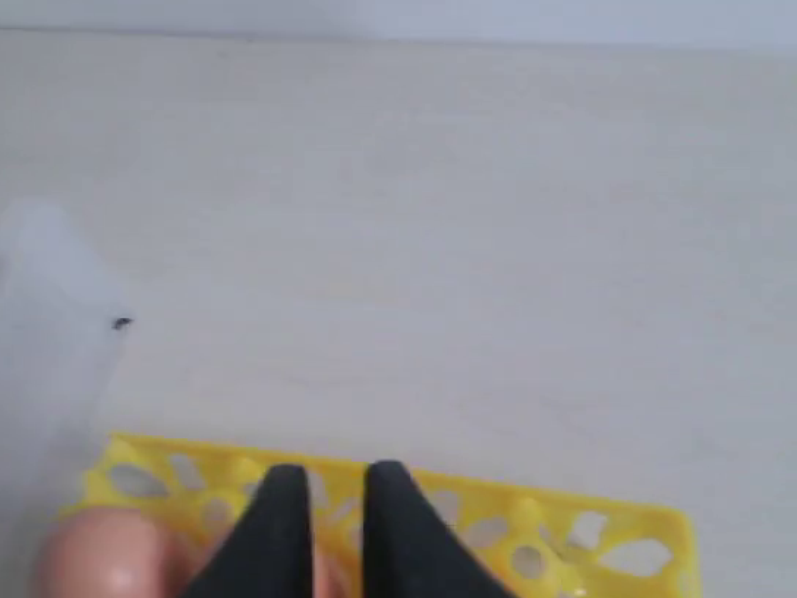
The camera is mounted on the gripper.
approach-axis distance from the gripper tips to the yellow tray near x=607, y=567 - 8 centimetres
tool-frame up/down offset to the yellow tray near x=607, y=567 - 8 centimetres down
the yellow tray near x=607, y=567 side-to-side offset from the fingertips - 8 centimetres to the right
